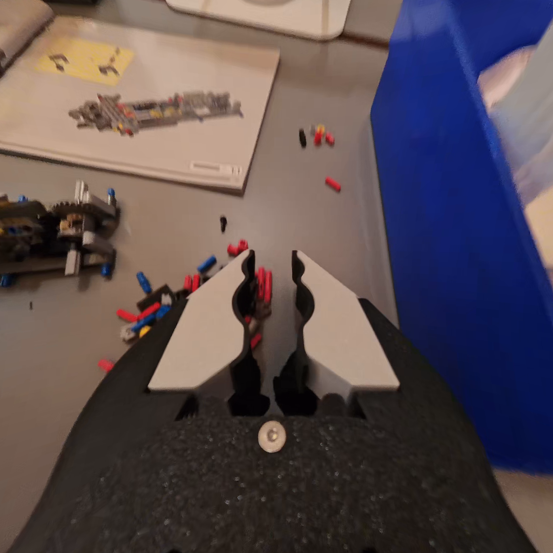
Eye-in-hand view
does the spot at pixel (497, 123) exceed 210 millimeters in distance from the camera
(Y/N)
N
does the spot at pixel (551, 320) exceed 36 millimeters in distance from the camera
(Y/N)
Y
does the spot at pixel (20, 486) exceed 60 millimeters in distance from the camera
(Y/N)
Y
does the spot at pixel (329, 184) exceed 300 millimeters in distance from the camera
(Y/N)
N
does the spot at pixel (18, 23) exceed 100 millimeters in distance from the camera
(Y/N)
Y
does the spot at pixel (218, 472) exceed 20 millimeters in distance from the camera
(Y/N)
Y
